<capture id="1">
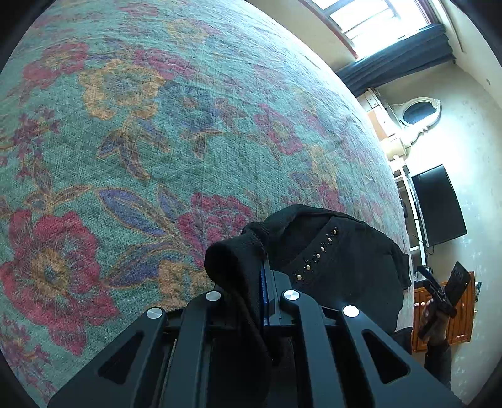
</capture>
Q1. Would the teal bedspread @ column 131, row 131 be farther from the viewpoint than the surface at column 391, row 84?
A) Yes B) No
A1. B) No

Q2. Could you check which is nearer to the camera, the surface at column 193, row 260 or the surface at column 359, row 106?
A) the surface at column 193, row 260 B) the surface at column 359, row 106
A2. A) the surface at column 193, row 260

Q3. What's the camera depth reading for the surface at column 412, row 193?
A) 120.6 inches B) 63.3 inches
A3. B) 63.3 inches

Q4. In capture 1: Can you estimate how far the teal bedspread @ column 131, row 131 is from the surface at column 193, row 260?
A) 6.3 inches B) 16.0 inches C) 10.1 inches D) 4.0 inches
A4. D) 4.0 inches

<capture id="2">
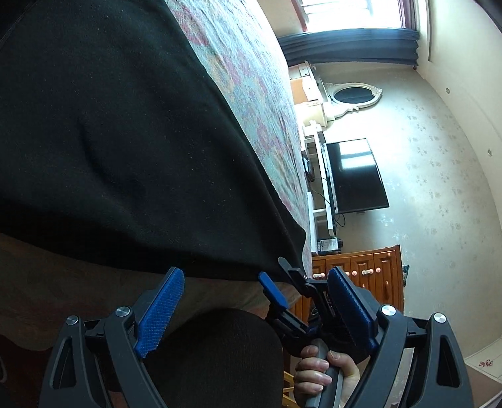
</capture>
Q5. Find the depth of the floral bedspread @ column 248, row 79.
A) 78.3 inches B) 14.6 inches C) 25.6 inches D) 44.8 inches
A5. B) 14.6 inches

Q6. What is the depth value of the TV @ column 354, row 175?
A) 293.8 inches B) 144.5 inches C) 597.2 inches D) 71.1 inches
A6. D) 71.1 inches

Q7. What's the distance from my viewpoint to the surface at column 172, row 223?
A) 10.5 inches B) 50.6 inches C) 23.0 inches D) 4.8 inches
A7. D) 4.8 inches

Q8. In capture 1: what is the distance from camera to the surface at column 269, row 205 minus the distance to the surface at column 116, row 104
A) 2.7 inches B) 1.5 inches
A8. A) 2.7 inches

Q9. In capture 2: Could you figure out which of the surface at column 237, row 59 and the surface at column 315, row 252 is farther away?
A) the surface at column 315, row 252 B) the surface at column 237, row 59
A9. A) the surface at column 315, row 252

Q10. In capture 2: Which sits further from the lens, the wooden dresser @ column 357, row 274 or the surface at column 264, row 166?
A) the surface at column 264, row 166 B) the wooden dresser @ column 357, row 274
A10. B) the wooden dresser @ column 357, row 274

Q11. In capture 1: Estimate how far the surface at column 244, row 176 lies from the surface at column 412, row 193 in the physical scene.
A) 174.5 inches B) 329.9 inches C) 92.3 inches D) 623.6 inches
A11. C) 92.3 inches

